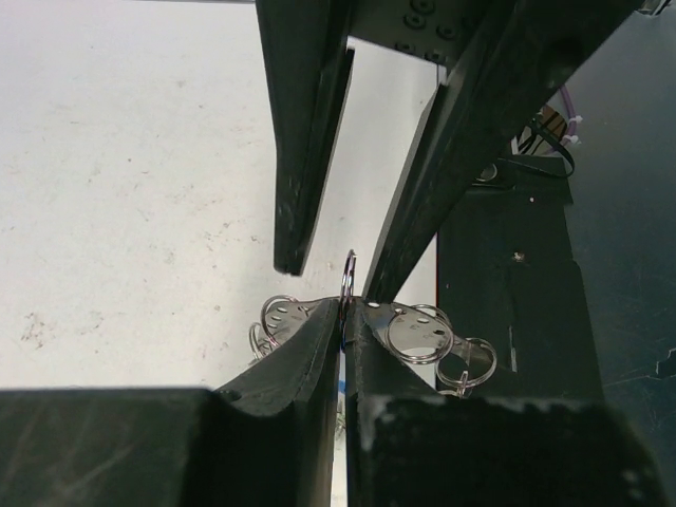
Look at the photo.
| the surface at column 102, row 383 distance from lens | 38.2 cm |
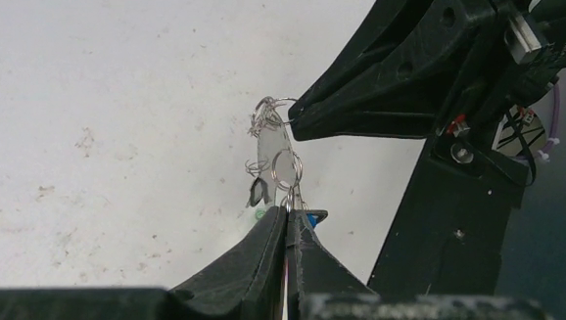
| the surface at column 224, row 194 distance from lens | 47.7 cm |
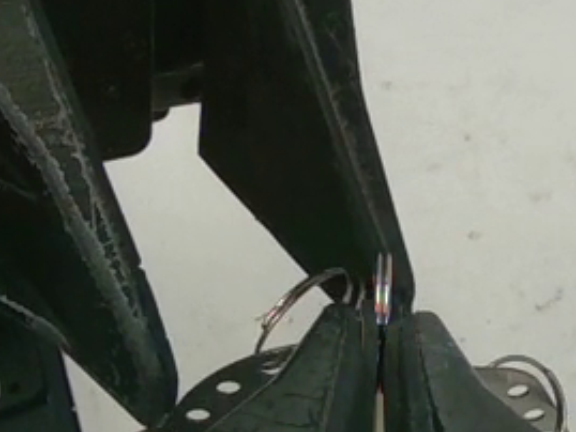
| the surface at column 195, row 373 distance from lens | 50.8 cm |
